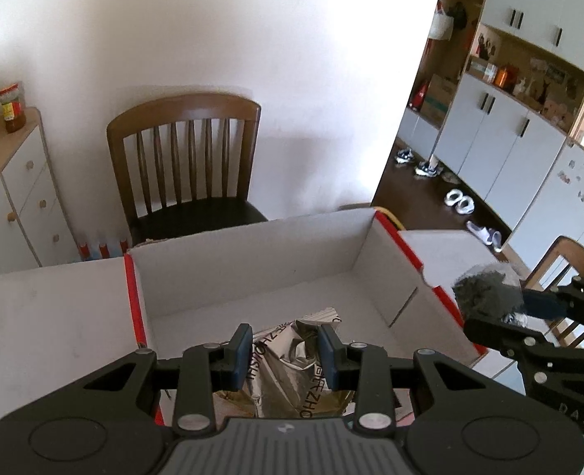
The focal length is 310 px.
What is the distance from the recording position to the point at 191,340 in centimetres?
31.0

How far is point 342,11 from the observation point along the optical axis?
777 mm

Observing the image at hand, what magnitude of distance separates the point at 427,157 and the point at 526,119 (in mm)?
1071

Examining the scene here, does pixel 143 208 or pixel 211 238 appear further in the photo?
pixel 143 208

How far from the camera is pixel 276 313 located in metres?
0.357

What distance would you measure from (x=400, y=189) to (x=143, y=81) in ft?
6.512

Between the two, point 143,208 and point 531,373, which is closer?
point 531,373

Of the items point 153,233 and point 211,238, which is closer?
point 211,238

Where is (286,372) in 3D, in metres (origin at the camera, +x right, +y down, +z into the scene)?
(-0.002, 0.062, 0.133)

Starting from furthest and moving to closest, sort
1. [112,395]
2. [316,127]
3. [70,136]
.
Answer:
[316,127] → [70,136] → [112,395]

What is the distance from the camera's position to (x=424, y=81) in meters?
2.435

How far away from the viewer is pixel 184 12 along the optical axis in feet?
2.122

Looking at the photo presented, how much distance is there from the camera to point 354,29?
2.721ft

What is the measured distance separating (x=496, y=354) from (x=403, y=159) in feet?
8.004

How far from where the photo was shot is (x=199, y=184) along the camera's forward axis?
99.6 cm

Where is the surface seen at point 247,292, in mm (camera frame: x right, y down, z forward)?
(-53, 64, 361)

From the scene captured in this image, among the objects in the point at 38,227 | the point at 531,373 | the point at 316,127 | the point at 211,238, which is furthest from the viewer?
the point at 316,127

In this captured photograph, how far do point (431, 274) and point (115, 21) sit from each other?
95.9cm

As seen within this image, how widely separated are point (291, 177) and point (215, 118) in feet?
1.382

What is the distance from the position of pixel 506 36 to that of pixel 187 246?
271.5 cm

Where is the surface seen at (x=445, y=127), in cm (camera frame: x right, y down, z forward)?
(127.9, -92.7, 224.0)

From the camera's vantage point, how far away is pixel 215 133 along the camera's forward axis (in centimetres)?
91.6

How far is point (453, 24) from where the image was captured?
2045 mm
